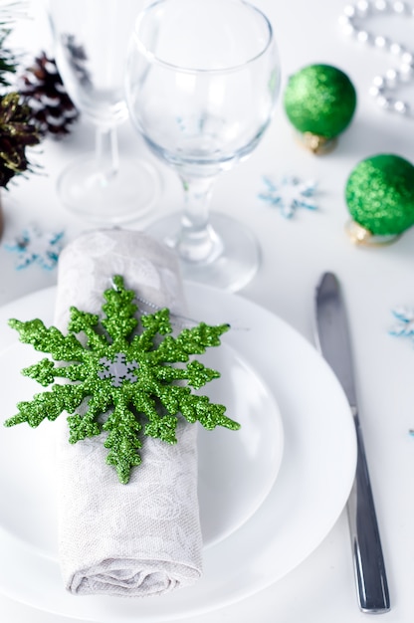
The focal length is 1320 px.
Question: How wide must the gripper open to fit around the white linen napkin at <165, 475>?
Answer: 65 mm

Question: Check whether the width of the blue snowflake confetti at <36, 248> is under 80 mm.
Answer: yep

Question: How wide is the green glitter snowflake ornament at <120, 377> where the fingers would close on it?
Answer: 104 mm

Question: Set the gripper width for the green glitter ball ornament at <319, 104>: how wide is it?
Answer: 46 mm

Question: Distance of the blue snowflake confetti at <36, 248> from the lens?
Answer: 808 mm

